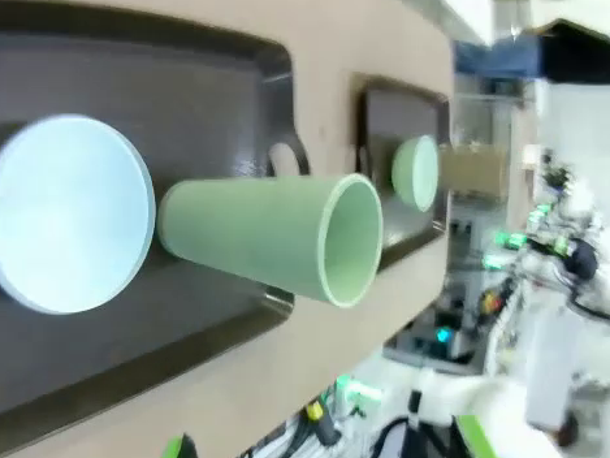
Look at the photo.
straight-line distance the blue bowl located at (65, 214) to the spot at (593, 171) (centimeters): 391
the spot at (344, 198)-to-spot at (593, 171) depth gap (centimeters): 295
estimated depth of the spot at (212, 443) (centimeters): 48
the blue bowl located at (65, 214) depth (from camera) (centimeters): 28
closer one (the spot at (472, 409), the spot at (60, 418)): spot at (60, 418)
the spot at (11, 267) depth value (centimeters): 25
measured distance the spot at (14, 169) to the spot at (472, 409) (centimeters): 91
